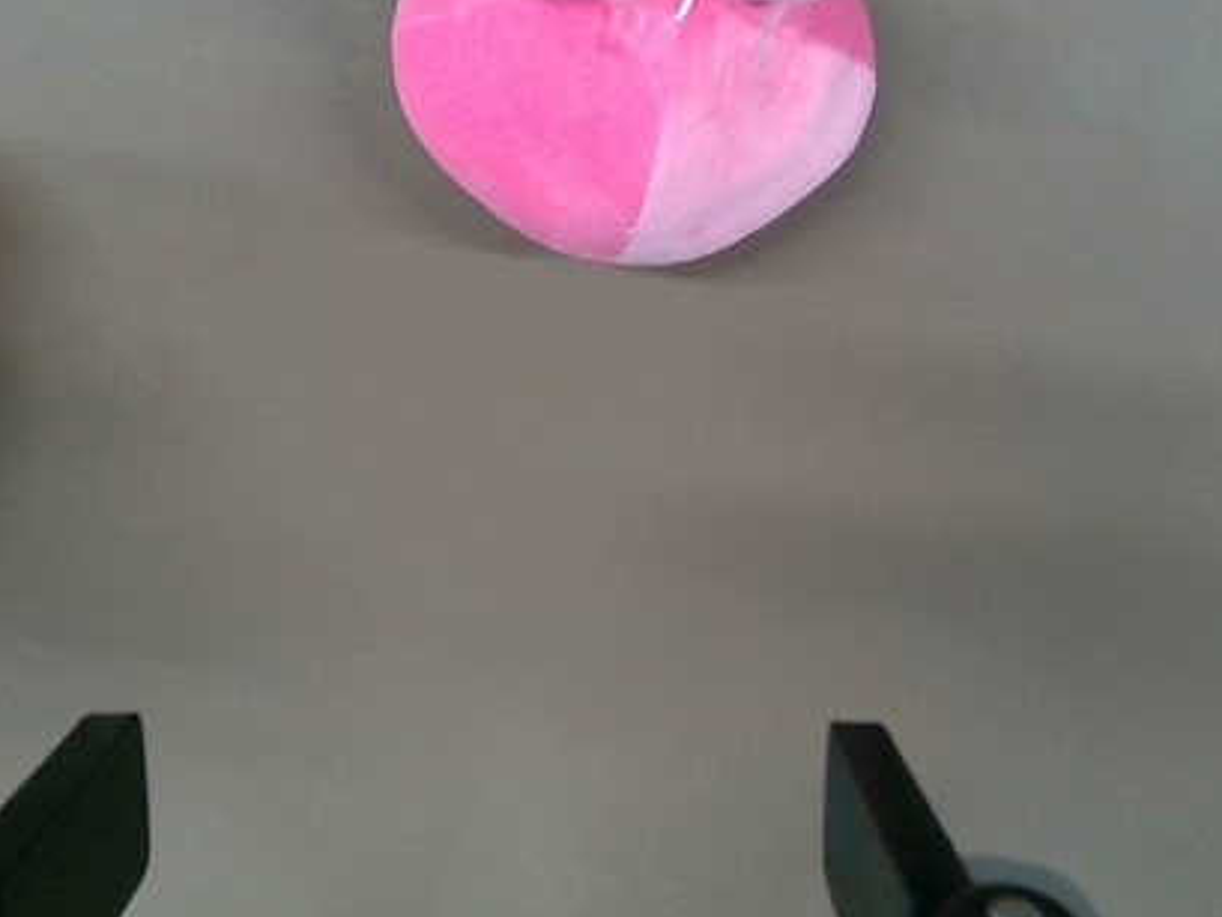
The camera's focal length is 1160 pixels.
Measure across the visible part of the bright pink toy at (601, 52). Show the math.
Real size ≈ 18.0 cm
Endpoints: (395, 52), (873, 52)
Apparent size = 873 − 395 = 478 px
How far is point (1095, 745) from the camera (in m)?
0.58
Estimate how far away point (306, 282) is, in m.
0.55
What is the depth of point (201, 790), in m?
0.61
